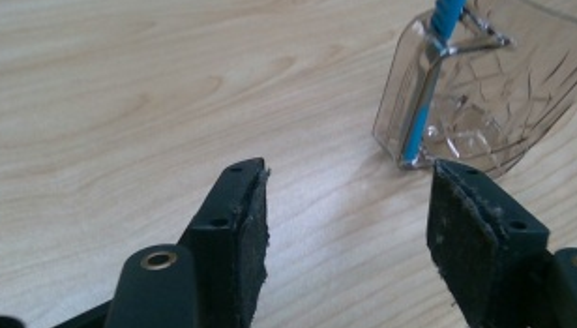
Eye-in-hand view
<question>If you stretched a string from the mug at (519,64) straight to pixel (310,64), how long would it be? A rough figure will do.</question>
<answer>~13 centimeters.</answer>
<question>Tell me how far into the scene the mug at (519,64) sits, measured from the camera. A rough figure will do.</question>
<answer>~15 centimeters.</answer>
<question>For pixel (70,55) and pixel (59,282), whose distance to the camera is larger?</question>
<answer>Pixel (70,55).</answer>
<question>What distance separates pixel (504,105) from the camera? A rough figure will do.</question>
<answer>~17 centimeters.</answer>
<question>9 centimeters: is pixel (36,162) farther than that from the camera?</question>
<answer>Yes.</answer>
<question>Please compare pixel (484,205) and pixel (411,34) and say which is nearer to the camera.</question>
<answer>Pixel (484,205).</answer>
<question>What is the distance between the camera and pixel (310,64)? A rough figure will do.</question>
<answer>~26 centimeters.</answer>
